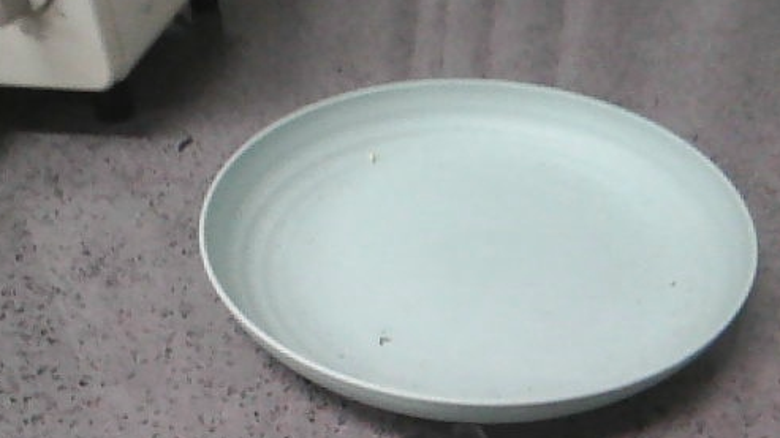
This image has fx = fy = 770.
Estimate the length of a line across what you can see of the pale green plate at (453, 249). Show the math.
True span: about 19.0 cm
Opposite edges: (201, 251), (755, 251)
Apparent span = 755 - 201 = 554 px
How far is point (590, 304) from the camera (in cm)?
28.1
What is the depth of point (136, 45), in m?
0.36
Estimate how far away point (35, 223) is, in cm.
31.6
